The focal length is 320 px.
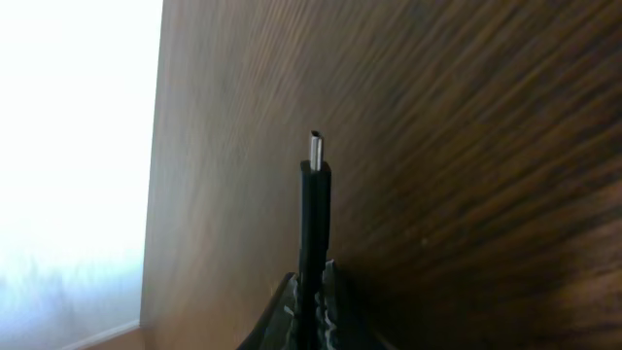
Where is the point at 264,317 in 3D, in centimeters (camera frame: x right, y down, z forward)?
(-0.9, 3.0, 6.7)

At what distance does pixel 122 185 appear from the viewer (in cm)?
35.3

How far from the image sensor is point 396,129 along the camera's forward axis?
74 millimetres

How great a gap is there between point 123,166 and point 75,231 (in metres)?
0.14

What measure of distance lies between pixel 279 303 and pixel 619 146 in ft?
0.22

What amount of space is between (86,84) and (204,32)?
0.13 m

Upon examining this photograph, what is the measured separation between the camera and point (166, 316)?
17.41 inches

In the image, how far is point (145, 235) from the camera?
0.49 meters

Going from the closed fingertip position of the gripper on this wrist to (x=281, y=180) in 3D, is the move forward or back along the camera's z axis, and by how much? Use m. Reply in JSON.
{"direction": "forward", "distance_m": 0.027}

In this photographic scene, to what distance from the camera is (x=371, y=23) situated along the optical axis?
0.08m

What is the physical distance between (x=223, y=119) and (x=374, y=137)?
103 mm

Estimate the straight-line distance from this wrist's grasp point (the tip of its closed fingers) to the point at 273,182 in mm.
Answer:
47

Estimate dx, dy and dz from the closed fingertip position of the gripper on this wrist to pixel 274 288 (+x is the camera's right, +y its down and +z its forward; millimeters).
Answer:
(-15, 16, 45)

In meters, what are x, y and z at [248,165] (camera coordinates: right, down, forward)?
(-0.028, -0.004, 0.145)

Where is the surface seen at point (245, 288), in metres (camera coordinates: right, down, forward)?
(-0.034, 0.061, 0.170)

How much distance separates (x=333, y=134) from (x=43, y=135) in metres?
0.27

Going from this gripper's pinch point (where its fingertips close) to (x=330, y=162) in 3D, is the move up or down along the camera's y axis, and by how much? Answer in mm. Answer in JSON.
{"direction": "up", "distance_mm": 38}

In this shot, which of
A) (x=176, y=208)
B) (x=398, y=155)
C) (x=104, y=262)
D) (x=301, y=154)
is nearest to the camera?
(x=398, y=155)

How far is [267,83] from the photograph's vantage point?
0.12m

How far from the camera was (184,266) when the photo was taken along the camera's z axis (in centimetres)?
29.4

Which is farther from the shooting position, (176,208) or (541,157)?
(176,208)

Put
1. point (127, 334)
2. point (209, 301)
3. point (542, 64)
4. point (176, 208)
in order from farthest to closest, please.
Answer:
point (127, 334) → point (176, 208) → point (209, 301) → point (542, 64)

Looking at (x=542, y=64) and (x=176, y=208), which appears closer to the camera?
(x=542, y=64)

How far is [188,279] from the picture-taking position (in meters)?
0.29

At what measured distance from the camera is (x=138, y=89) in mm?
256

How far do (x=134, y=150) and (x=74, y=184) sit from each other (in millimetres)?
71

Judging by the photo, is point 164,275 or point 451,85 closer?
point 451,85
